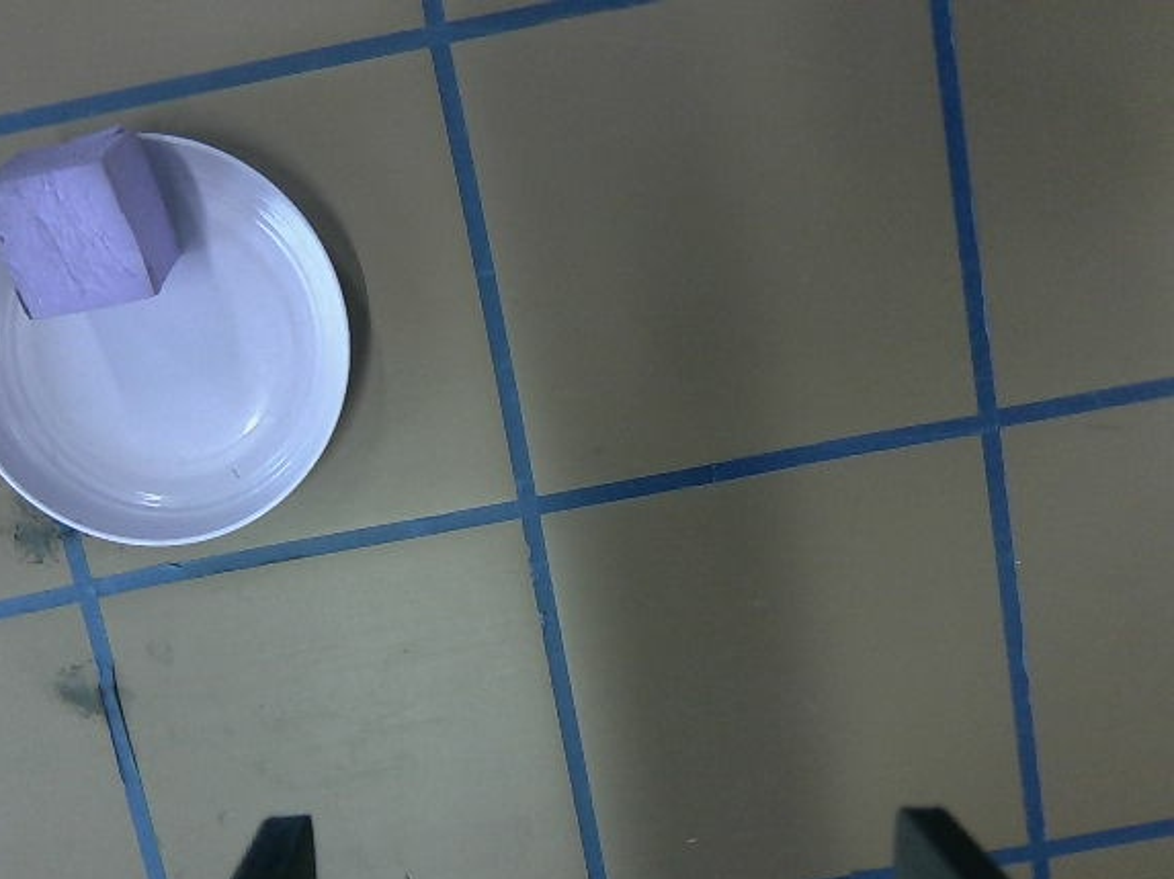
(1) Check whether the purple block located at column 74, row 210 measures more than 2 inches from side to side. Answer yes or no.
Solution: Yes
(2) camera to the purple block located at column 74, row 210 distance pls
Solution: About 0.41 metres
